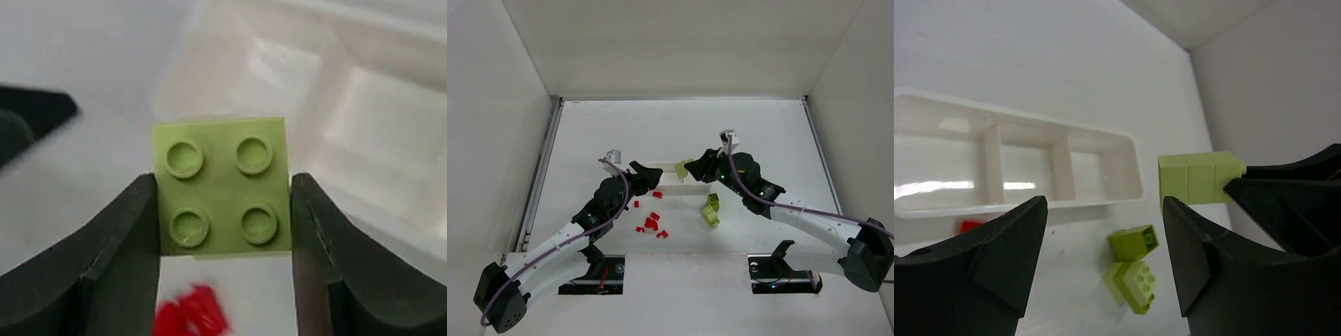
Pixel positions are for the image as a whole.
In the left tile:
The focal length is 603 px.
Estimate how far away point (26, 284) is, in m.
0.08
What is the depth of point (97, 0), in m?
0.53
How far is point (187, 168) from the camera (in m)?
0.14
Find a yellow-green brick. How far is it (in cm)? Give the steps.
Pixel: (222, 183)
Opposite edges: (218, 120), (224, 254)
Apparent size = sqrt((224 - 218)^2 + (254 - 120)^2) = 134 px
Actual size ≈ 3.1 cm
Distance from the camera = focal length * actual size / apparent size = 603 * 3.1 / 134 = 13.9 cm
